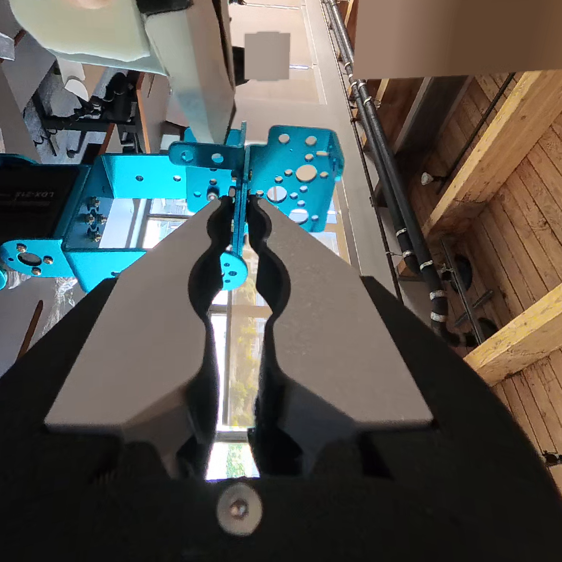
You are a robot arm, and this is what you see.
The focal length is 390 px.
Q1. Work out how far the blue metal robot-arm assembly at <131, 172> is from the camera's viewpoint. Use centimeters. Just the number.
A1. 16.3

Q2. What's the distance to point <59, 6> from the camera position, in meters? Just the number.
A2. 0.100

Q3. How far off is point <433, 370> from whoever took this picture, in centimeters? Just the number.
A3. 7.8

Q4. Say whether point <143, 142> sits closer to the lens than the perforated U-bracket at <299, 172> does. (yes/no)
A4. no

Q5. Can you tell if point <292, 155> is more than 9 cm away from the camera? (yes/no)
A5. yes

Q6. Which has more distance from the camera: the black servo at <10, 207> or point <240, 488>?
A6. black servo at <10, 207>

